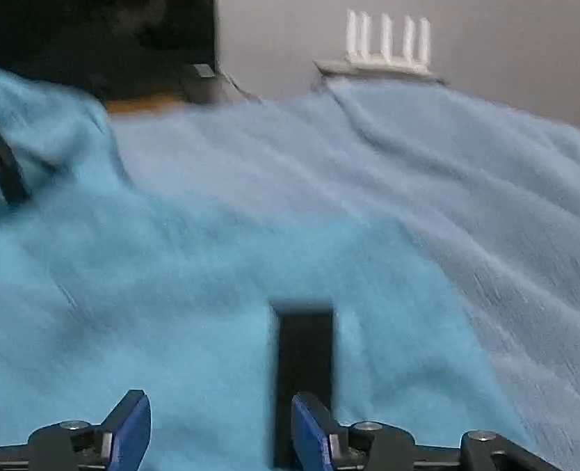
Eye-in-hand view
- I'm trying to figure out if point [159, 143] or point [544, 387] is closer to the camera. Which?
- point [544, 387]
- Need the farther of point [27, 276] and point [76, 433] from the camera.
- point [27, 276]
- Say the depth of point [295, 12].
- 190.2 centimetres
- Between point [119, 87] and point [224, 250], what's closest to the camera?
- point [224, 250]
